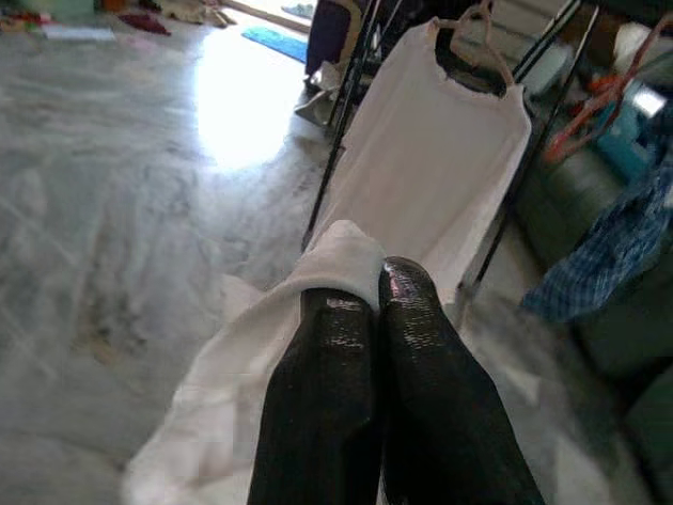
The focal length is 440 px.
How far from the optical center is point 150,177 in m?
1.27

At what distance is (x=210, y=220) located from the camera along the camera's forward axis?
1.23 m

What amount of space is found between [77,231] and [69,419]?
0.45 m

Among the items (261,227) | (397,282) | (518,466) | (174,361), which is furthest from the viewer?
(261,227)

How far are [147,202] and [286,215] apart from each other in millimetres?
406

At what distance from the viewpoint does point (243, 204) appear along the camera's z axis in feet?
4.36

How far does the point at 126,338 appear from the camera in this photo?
0.89m

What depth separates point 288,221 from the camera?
52.89 inches

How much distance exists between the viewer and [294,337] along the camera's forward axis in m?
0.07

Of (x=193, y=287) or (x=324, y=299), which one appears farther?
(x=193, y=287)

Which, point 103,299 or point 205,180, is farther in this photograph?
point 205,180

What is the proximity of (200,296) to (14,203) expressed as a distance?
1.631 feet

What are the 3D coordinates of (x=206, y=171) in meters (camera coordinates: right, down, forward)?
(-0.417, -0.262, 1.384)

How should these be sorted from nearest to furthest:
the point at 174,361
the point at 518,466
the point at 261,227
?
the point at 518,466 < the point at 174,361 < the point at 261,227

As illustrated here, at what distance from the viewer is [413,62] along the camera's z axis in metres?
0.67

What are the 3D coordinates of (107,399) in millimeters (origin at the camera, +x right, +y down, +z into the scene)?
(-436, 281, 815)

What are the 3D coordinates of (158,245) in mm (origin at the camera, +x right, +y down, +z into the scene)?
(-452, -19, 1094)

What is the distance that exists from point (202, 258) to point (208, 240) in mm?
73

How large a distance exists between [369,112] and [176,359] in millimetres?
630

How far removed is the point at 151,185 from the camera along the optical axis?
1.24 meters

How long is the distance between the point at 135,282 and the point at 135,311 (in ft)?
0.26

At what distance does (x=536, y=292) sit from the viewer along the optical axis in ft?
2.85

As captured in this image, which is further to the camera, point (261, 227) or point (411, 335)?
point (261, 227)
